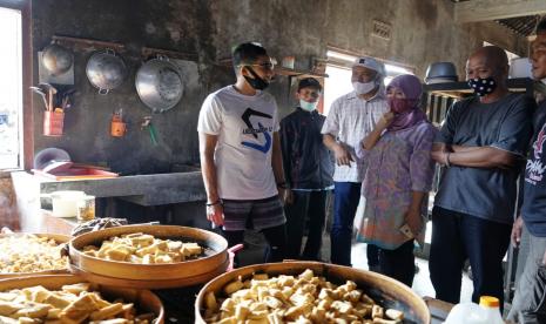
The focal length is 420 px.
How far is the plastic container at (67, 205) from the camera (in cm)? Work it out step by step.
Edge pixels: (50, 194), (85, 194)
Physical span ≈ 21.3 cm
Span in pixels = 85 - 50 = 35 px
Distance from the camera = focal length · physical span / span in pixels = 420 · 21.3 / 35 = 255.6 cm
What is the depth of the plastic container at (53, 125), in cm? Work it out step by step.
Edge pixels: (54, 110), (54, 136)
Physical span ≈ 20.8 cm
Span in pixels = 136 - 110 = 26 px
Distance from the camera = focal length · physical span / span in pixels = 420 · 20.8 / 26 = 336.0 cm
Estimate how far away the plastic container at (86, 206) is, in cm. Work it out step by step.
Edge pixels: (85, 194), (85, 221)
Physical span ≈ 15.3 cm
Span in pixels = 221 - 194 = 27 px
Distance from the camera = focal length · physical span / span in pixels = 420 · 15.3 / 27 = 238.0 cm
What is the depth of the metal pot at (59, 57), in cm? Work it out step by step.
Edge pixels: (41, 59), (73, 59)
Physical span ≈ 26.0 cm
Span in pixels = 73 - 41 = 32 px
Distance from the camera = focal length · physical span / span in pixels = 420 · 26.0 / 32 = 341.2 cm
